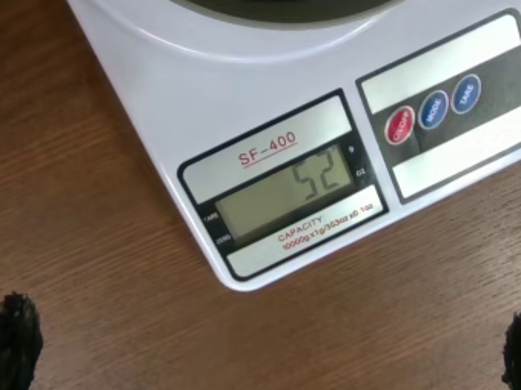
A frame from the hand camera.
Right or left: which way to slide the gripper toward the scale at pixel (317, 129)? Tell me briefly. To grasp the scale at pixel (317, 129), the jaws have to slide right.
Would the gripper still be short of the scale at pixel (317, 129) after advancing 140 mm in the direction it points? no
